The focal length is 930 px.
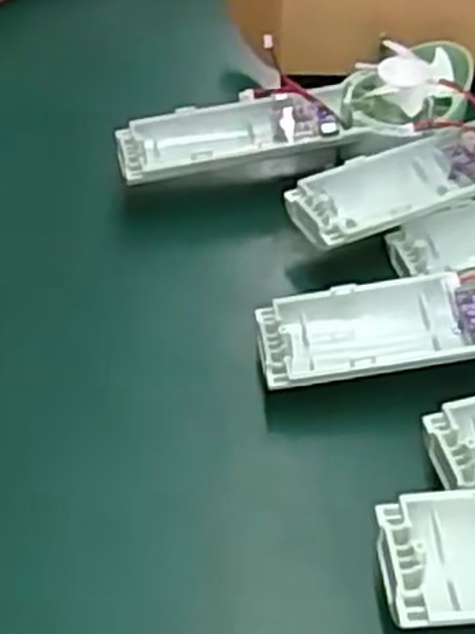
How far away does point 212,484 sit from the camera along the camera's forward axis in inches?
13.87

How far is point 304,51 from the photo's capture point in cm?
55.7

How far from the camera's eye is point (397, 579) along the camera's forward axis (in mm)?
288

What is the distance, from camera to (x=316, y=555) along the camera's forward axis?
0.33 m

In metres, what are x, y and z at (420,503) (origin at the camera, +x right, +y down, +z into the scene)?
(0.059, 0.059, 0.306)

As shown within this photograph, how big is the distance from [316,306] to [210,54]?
24.8 centimetres

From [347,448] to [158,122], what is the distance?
7.89 inches

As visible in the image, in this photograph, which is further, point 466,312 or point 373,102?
point 373,102

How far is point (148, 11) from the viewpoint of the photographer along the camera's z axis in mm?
599

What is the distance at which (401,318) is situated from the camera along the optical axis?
0.38m

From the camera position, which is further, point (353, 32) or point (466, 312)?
point (353, 32)

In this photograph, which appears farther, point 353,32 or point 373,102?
point 353,32

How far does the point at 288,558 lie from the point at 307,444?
0.05 metres

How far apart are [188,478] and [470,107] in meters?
0.23

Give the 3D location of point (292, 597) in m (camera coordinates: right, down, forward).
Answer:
(0.018, 0.092, 0.316)

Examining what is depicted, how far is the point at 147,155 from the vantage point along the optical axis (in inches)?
18.01

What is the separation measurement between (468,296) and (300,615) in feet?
0.46

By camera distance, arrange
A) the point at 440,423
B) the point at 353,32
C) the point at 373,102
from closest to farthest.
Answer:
the point at 440,423 → the point at 373,102 → the point at 353,32

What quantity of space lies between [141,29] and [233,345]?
0.28 metres

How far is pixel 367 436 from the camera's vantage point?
358 millimetres

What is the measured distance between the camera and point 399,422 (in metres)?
0.36

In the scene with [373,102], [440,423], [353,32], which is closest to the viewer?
[440,423]

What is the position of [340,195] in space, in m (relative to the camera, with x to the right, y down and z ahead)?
(0.047, -0.057, 0.428)
